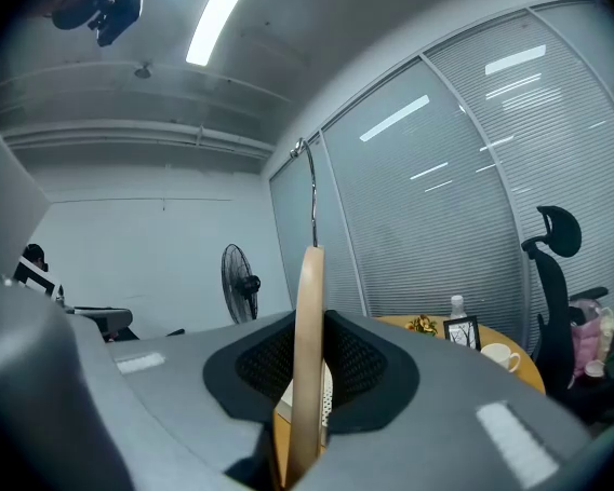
Depth-wise, of the surface at <324, 137> and the surface at <205, 200>, the nearer is the surface at <324, 137>.
Measured from the camera, the surface at <347, 286> is 4.3 feet away.
The surface at <337, 144> sits 4.0 feet from the camera.
The 3D distance between the surface at <324, 137> and the surface at <276, 310> comes to 6.7 feet.
The camera sees the surface at <195, 204> at a depth of 5.7 feet.
In camera coordinates, the surface at <276, 310> has a depth of 6.8 feet.
Measured from the camera, the surface at <181, 315> is 4.8 feet away.
From the surface at <195, 204> to the surface at <181, 315> it is 4.1 feet.
